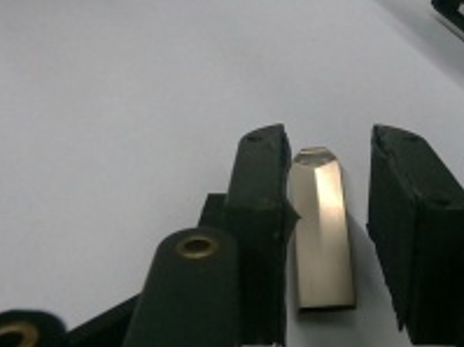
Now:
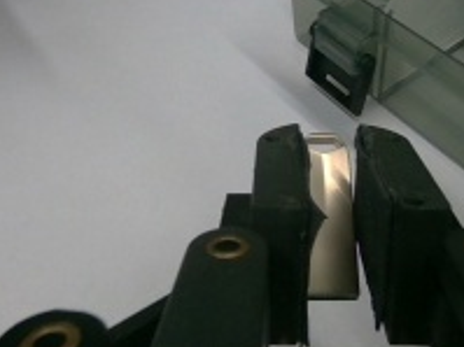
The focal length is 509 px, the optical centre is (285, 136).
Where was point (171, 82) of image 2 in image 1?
[255, 5]
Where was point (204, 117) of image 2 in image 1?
[299, 50]
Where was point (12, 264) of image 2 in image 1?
[64, 217]
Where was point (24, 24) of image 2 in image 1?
out of view
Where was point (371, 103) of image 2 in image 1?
out of view
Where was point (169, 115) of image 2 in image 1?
[255, 44]
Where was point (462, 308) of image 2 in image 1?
on the gripper
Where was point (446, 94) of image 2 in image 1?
out of view
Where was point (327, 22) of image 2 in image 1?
out of view
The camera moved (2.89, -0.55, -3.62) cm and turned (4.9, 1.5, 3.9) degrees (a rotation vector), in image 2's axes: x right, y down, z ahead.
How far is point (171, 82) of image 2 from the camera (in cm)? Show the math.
Same point in image 1: (255, 5)
Lens distortion: small
With the camera's turn undone = (255, 5) rotated by (-4.9, -1.5, -3.9) degrees = (235, 53)
Disparity in x = 235 - 171 = 64 px
Pixels from centre = 235 - 285 = -50 px
Depth = (focal length * move right - pixels from centre * move ahead) / disparity = (509 * 2.89 - (-50) * (-3.62)) / 64 = (1471.01 - 181) / 64 = 1290.01 / 64 = 20.2 cm
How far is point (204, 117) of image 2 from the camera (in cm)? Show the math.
Same point in image 1: (299, 50)
Lens distortion: small
With the camera's turn undone = (299, 50) rotated by (-4.9, -1.5, -3.9) degrees = (281, 94)
Disparity in x = 281 - 204 = 77 px
Pixels from centre = 281 - 285 = -4 px
Depth = (focal length * move right - pixels from centre * move ahead) / disparity = (509 * 2.89 - (-4) * (-3.62)) / 77 = (1471.01 - 14.48) / 77 = 1456.53 / 77 = 18.9 cm
